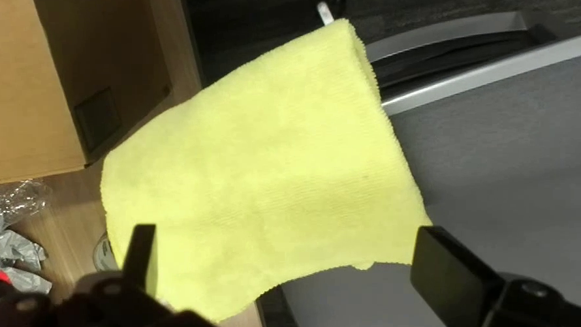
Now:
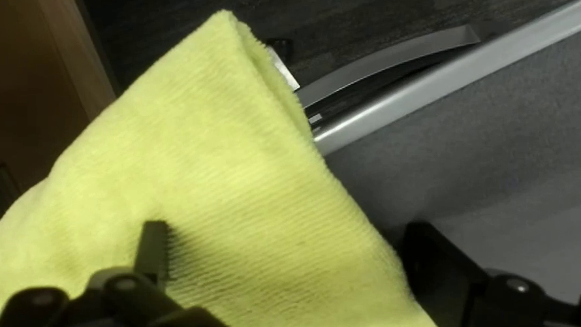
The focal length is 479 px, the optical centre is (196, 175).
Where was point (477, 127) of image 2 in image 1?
[486, 112]
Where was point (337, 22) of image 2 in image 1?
out of view
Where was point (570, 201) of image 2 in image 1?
[538, 169]
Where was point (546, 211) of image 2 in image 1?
[521, 173]
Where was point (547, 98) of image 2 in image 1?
[534, 100]
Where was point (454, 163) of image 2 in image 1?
[466, 134]
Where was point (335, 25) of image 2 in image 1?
out of view
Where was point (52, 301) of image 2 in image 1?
on the gripper
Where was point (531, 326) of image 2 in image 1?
on the gripper
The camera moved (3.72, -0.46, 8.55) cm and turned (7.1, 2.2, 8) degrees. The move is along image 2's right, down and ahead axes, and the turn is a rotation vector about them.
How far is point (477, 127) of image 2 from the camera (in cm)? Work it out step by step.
Same point in image 1: (486, 112)
Lens distortion: small
With the camera's turn undone = (486, 112) rotated by (-7.1, -2.2, -8) degrees = (451, 135)
Shift in x = 451 - 477 = -26 px
Pixels from centre = 451 - 196 = 255 px
Depth = (focal length * move right - pixels from centre * move ahead) / shift = (479 * 3.72 - 255 * 8.55) / (-26) = (1781.88 - 2180.25) / (-26) = -398.37 / (-26) = 15.3 cm
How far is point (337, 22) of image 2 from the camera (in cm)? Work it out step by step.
Same point in image 1: out of view, so can't triangulate
Estimated depth ≈ 114.0 cm
